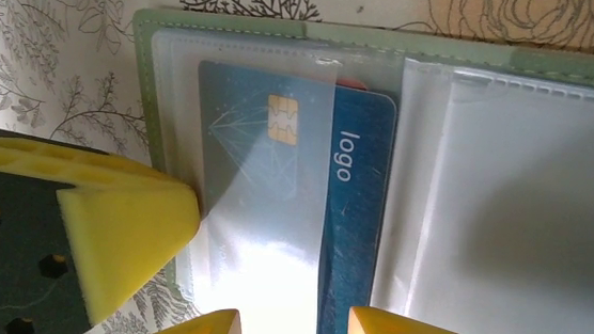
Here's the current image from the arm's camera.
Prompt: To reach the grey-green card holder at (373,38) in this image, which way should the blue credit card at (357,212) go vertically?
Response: Up.

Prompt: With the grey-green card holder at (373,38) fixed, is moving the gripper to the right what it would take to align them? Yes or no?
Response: Yes.

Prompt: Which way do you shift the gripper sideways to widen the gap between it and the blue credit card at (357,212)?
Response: Left.

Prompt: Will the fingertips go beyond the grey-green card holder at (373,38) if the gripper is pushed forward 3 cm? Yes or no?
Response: Yes.

